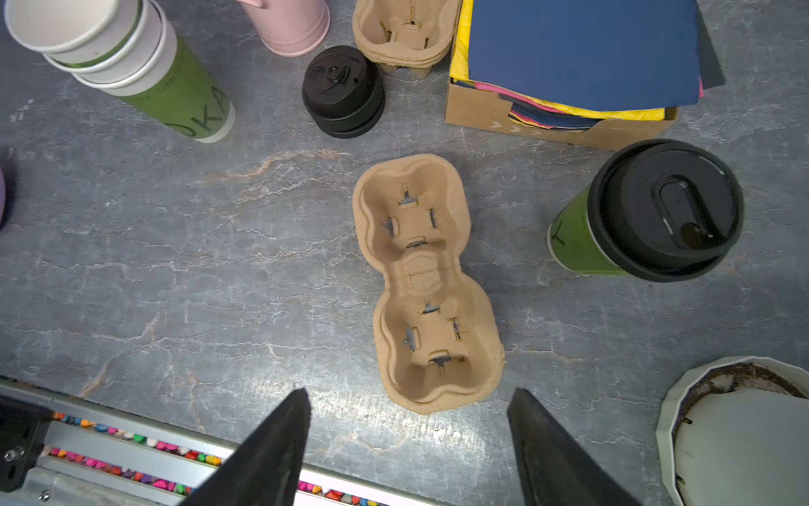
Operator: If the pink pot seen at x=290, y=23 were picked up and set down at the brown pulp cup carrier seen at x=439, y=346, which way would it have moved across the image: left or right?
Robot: right
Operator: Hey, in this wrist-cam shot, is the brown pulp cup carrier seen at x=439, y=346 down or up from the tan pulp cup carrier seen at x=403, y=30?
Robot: down
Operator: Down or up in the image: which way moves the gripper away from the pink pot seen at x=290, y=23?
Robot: down
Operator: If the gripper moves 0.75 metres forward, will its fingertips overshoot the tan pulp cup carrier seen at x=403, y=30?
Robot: yes
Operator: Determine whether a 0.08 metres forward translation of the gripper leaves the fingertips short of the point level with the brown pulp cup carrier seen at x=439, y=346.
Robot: yes
